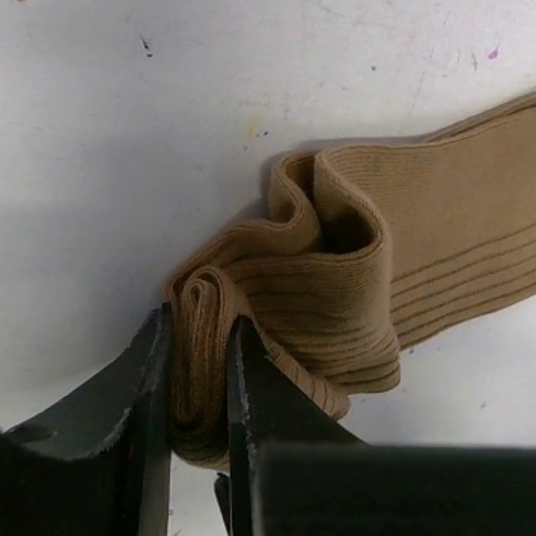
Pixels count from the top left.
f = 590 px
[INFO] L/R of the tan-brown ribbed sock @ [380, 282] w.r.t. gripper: right
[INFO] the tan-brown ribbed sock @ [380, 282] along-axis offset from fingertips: 6mm
